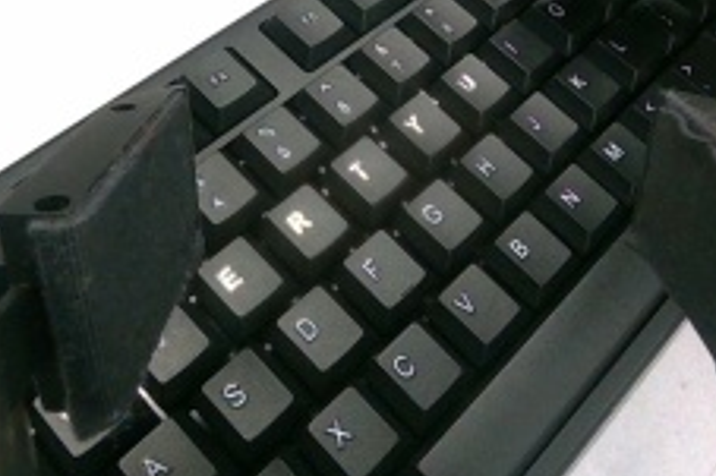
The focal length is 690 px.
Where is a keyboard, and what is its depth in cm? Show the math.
Pixel: (424, 316)
Endpoints: (189, 55), (626, 391)
Span in the image = √((626 - 189)² + (391 - 55)²) = 551 px
Real span ≈ 12.7 cm
Depth = focal length · real span / span in the image = 690 · 12.7 / 551 = 15.9 cm
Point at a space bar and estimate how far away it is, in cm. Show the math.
Pixel: (477, 458)
Endpoints: (509, 364), (565, 415)
Span in the image = √((565 - 509)² + (415 - 364)²) = 76 px
Real span ≈ 1.5 cm
Depth = focal length · real span / span in the image = 690 · 1.5 / 76 = 13.6 cm
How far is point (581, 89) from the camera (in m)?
0.173
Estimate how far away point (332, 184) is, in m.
0.155
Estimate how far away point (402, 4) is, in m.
0.185
